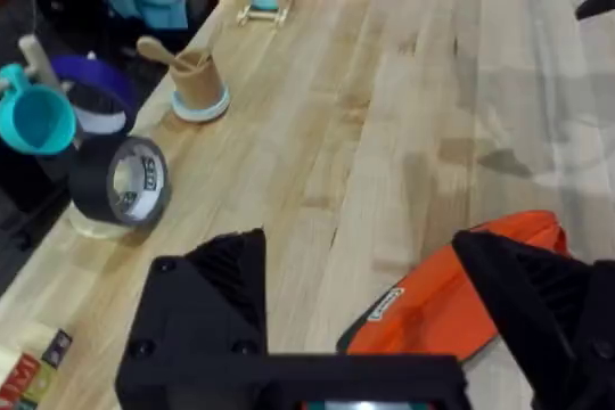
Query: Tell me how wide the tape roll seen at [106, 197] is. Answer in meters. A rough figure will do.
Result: 0.10m
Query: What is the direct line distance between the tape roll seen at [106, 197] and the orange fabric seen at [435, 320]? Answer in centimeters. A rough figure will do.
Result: 31cm
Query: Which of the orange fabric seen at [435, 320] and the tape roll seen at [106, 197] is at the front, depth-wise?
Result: the orange fabric
